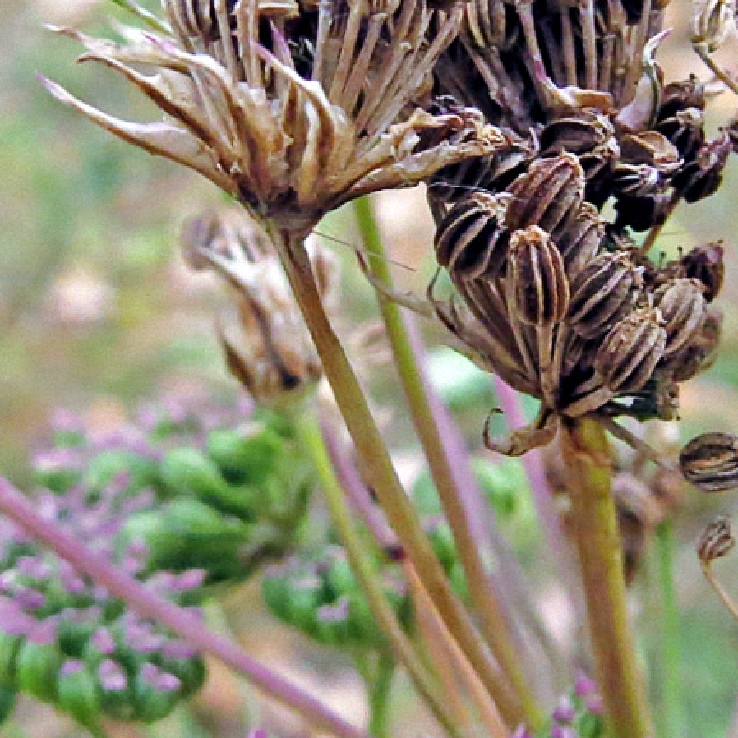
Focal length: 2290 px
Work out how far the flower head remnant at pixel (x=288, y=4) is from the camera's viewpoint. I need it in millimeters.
~88 mm.
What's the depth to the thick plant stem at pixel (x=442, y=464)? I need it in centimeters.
~10.0 cm.
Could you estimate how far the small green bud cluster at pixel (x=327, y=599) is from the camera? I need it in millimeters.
~114 mm.
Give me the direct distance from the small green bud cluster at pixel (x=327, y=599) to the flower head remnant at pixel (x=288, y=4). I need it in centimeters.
~3.8 cm.
